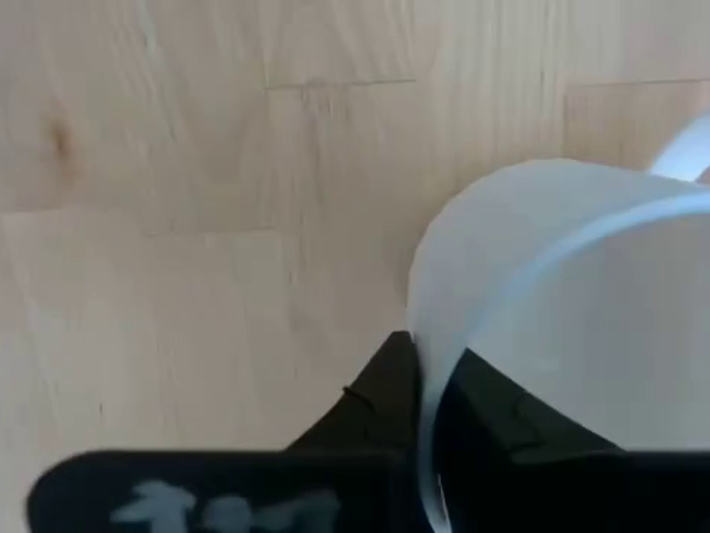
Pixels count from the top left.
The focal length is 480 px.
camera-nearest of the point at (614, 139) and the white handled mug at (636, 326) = white handled mug at (636, 326)
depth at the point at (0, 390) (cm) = 18.4
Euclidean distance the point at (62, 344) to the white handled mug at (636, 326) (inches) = 7.7
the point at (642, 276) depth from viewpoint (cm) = 13.6
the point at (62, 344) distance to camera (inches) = 7.0
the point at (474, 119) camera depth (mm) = 156
